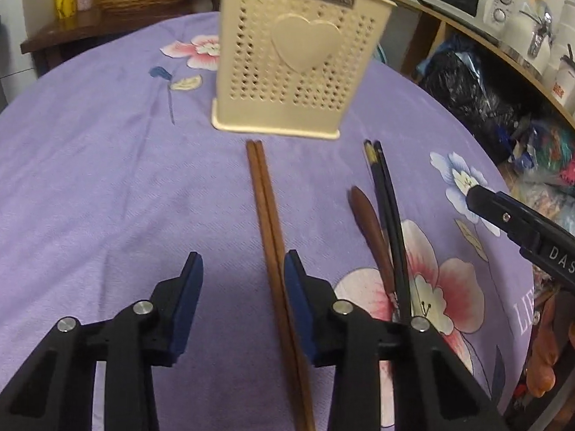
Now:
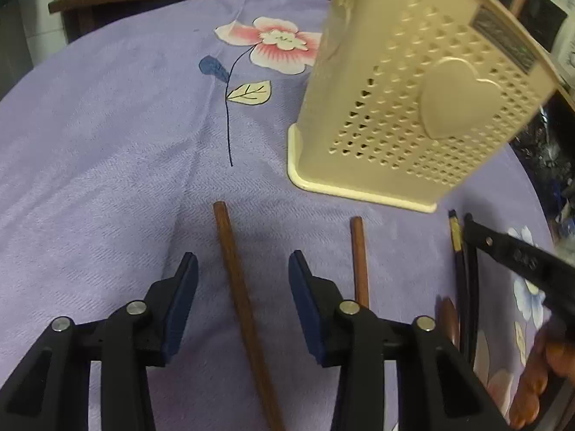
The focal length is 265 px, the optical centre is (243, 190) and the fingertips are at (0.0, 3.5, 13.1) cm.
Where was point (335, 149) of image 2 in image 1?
[234, 95]
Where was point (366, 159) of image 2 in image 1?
[259, 99]
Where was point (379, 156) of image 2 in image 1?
[267, 95]
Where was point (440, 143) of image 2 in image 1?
[308, 75]
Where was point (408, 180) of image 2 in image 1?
[299, 111]
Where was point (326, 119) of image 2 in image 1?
[222, 75]
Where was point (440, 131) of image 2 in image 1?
[301, 65]
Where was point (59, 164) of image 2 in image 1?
[55, 138]
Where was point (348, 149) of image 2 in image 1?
[243, 94]
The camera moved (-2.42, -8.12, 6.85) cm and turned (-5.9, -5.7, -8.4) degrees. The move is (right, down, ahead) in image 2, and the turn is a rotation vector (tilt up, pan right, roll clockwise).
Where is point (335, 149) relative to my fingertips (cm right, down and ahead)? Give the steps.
Same point in image 1: (234, 95)
Lens distortion: small
Corrected for the turn = (234, 95) rotated by (5.9, 5.7, 8.4) degrees = (277, 64)
Shift in y = 64 - 149 = -85 px
Pixels from centre = 64 - 190 = -126 px
Depth = (focal length * move down - pixels from centre * move ahead) / shift = (265 * (-8.12) - (-126) * 6.85) / (-85) = (-2151.8 - (-863.1)) / (-85) = -1288.7 / (-85) = 15.2 cm
Right of the camera ~ 5.5 cm
Down from the camera ~ -2.5 cm
Offset = (right, down, depth) - fingertips = (5.5, -2.5, 15.2) - (0.0, 3.5, 13.1) = (5.5, -6.0, 2.1) cm
Between the fingers? no
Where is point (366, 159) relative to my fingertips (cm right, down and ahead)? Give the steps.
Same point in image 1: (259, 99)
Lens distortion: small
Corrected for the turn = (259, 99) rotated by (5.9, 5.7, 8.4) degrees = (303, 71)
Shift in y = 71 - 159 = -88 px
Pixels from centre = 71 - 190 = -119 px
Depth = (focal length * move down - pixels from centre * move ahead) / shift = (265 * (-8.12) - (-119) * 6.85) / (-88) = (-2151.8 - (-815.15)) / (-88) = -1336.65 / (-88) = 15.2 cm
Right of the camera ~ 7.6 cm
Down from the camera ~ -1.9 cm
Offset = (right, down, depth) - fingertips = (7.6, -1.9, 15.2) - (0.0, 3.5, 13.1) = (7.6, -5.4, 2.1) cm
Between the fingers? no
